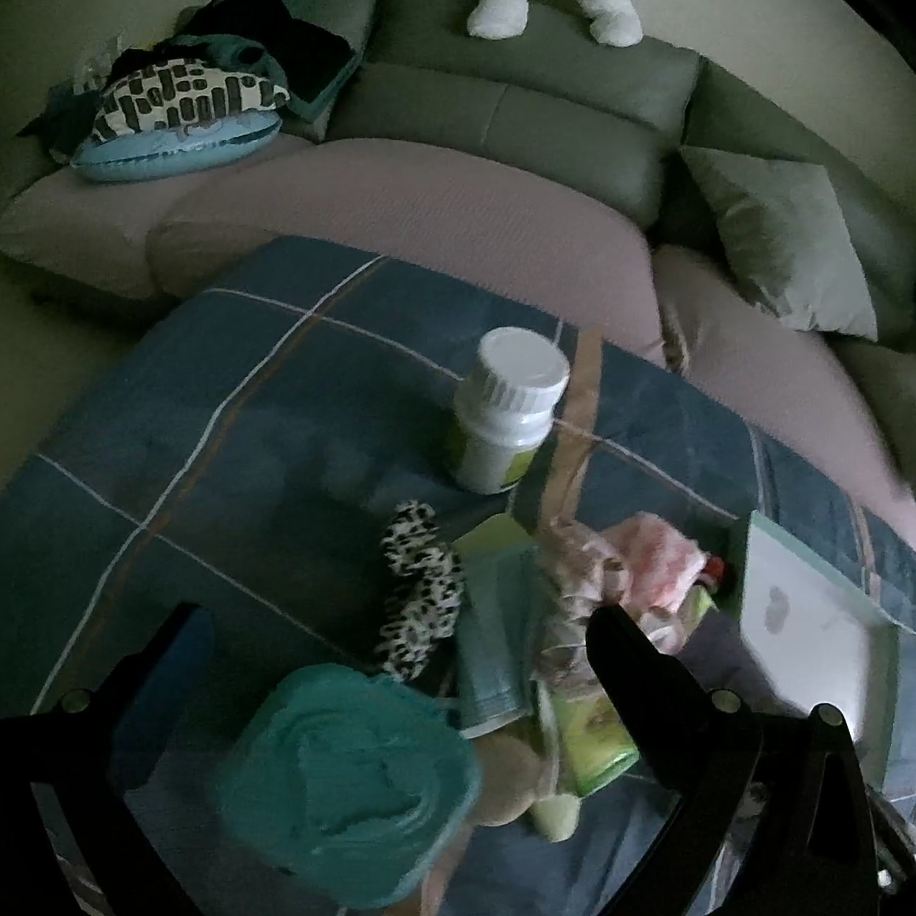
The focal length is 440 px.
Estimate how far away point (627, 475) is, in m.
0.29
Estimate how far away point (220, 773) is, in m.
0.12
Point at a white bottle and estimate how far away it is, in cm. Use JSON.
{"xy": [505, 407], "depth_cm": 21.6}
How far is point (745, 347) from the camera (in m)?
0.45
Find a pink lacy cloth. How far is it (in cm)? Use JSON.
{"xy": [640, 566], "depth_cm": 19.5}
